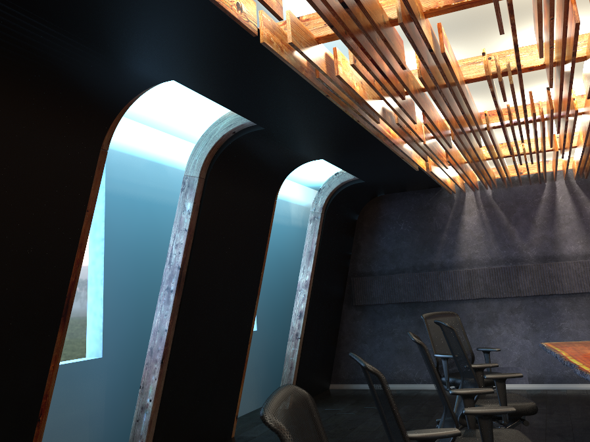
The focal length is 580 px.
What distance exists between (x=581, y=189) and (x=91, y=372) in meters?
7.11

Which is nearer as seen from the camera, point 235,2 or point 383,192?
point 235,2

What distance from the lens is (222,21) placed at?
10.3ft

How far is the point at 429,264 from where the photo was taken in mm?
9431

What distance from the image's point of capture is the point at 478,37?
4.85 metres

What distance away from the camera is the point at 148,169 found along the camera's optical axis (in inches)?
263

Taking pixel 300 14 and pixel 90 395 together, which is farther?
pixel 90 395

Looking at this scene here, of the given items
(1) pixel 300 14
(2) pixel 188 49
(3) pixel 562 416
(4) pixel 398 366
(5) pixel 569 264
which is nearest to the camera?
(2) pixel 188 49

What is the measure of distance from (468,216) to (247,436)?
473 cm

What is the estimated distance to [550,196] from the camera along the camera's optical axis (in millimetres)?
8806

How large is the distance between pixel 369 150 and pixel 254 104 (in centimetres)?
217

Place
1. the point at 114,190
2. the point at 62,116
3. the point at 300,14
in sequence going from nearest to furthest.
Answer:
the point at 62,116 < the point at 300,14 < the point at 114,190

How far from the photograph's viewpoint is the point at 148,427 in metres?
5.39

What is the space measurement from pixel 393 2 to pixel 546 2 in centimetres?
86

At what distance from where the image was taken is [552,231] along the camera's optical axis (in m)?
8.76

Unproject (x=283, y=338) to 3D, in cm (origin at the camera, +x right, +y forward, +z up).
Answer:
(-18, 963, -187)

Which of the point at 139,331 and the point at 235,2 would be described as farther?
the point at 139,331

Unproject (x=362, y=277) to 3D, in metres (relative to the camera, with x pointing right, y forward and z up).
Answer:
(1.12, 9.82, -0.92)

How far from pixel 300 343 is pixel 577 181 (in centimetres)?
473

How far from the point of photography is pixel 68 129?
12.6 ft

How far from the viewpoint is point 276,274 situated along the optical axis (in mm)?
9629

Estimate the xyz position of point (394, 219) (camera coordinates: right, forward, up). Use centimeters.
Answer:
(165, 971, 4)

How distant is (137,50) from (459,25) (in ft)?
8.66
